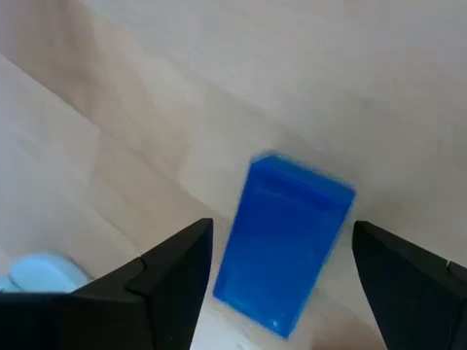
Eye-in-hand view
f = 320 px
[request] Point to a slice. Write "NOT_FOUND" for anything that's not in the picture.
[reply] NOT_FOUND
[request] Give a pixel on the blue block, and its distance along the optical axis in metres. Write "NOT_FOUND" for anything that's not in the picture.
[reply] 285,242, 0.10 m
